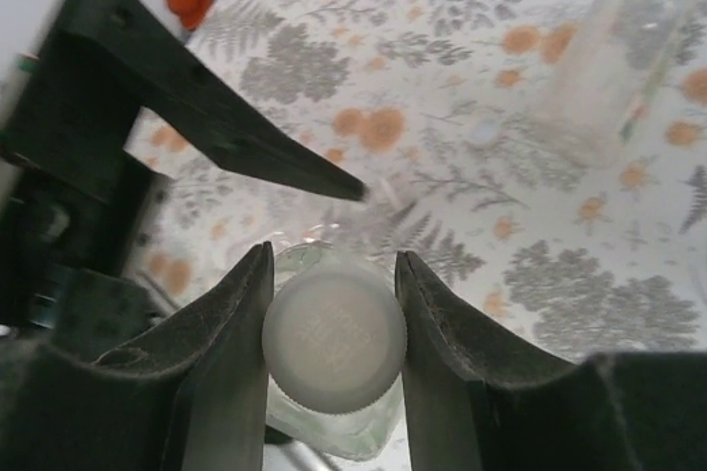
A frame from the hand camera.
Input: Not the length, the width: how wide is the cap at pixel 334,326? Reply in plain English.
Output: Measured across, the cap at pixel 334,326 comes to 31 millimetres.
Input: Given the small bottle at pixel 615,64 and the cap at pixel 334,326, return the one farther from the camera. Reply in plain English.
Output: Measured from the camera, the farther of the small bottle at pixel 615,64 and the cap at pixel 334,326 is the small bottle.
